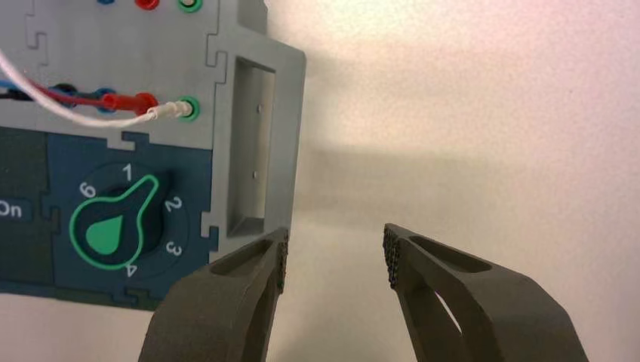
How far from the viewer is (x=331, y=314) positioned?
0.30 m

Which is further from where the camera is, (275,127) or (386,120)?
(386,120)

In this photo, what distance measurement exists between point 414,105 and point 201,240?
189 mm

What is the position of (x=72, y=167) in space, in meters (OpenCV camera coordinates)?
(-0.145, -0.009, 0.188)

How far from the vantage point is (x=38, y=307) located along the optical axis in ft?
1.02

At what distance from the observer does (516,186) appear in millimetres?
267

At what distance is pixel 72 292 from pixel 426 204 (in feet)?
0.87

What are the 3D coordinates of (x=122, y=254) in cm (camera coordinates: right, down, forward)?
(-10.7, 4.0, 17.5)

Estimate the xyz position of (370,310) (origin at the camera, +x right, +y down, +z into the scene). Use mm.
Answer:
(48, 118, 294)

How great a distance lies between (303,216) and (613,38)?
27.8cm

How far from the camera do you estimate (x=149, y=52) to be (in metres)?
0.17

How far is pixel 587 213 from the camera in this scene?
0.881ft

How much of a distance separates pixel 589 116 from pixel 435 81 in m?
0.13

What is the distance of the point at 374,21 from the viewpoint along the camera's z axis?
24.8 centimetres

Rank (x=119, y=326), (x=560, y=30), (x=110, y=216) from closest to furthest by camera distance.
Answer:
(x=110, y=216) < (x=560, y=30) < (x=119, y=326)

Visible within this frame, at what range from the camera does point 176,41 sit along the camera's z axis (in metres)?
0.17

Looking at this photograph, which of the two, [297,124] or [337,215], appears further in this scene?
[337,215]

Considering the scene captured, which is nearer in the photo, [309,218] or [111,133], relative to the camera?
[111,133]

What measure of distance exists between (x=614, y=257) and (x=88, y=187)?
406mm

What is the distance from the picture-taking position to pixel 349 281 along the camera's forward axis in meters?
0.29

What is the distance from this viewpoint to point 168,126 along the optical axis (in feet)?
0.59

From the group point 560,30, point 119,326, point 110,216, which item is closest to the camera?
point 110,216
